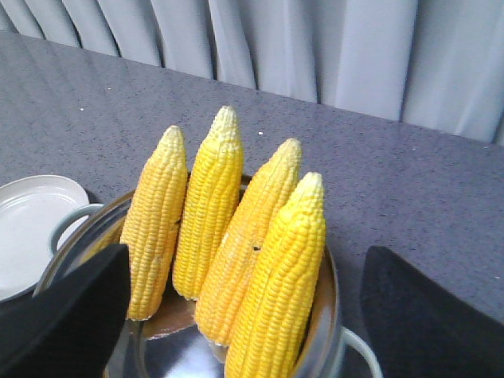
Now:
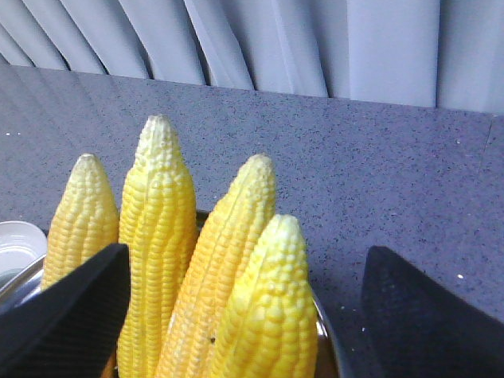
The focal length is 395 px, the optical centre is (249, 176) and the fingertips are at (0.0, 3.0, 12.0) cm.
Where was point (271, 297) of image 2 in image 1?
[304, 215]
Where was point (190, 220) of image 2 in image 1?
[239, 176]
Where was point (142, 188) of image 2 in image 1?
[215, 151]
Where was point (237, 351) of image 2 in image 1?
[282, 243]
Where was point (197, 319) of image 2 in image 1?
[246, 235]
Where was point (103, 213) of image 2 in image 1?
[181, 166]
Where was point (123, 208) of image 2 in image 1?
[197, 164]
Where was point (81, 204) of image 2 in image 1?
[169, 159]
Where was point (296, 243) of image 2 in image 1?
[320, 188]
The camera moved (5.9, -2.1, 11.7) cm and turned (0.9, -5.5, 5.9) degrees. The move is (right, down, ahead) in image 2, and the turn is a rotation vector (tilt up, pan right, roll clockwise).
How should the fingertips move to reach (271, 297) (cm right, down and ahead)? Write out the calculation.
In image 1: (304, 215)
Lens distortion: small
Corrected for the turn = (304, 215) rotated by (-0.9, 5.5, -5.9) degrees = (348, 214)
Shift in y = 214 − 297 = -83 px
Pixels from centre = 214 − 176 = 38 px
Depth = (focal length × move down − pixels from centre × move ahead) ÷ shift = (395 × (-2.1) − 38 × 11.7) ÷ (-83) = (-829.5 − 444.6) ÷ (-83) = -1274.1 ÷ (-83) = 15.4 cm
Right of the camera = (x − centre x) × depth ÷ focal length = (271 − 249) × 15.4 ÷ 395 = 0.9 cm
Down from the camera = (y − centre y) × depth ÷ focal length = (297 − 176) × 15.4 ÷ 395 = 4.7 cm
Offset = (right, down, depth) − fingertips = (0.9, 4.7, 15.4) − (0.0, 3.0, 12.0) = (0.9, 1.7, 3.4) cm
Between the fingers? no
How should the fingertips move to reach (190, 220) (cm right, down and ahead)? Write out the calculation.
In image 1: (239, 176)
Lens distortion: small
Corrected for the turn = (239, 176) rotated by (-0.9, 5.5, -5.9) degrees = (277, 181)
Shift in x = 277 − 190 = 87 px
Pixels from centre = 277 − 249 = 28 px
Depth = (focal length × move right − pixels from centre × move ahead) ÷ shift = (395 × 5.9 − 28 × 11.7) ÷ 87 = (2330.5 − 327.6) ÷ 87 = 2002.9 ÷ 87 = 23.0 cm
Right of the camera = (x − centre x) × depth ÷ focal length = (190 − 249) × 23.0 ÷ 395 = -3.4 cm
Down from the camera = (y − centre y) × depth ÷ focal length = (220 − 176) × 23.0 ÷ 395 = 2.6 cm
Offset = (right, down, depth) − fingertips = (-3.4, 2.6, 23.0) − (0.0, 3.0, 12.0) = (-3.4, -0.4, 11.0) cm
Between the fingers? no
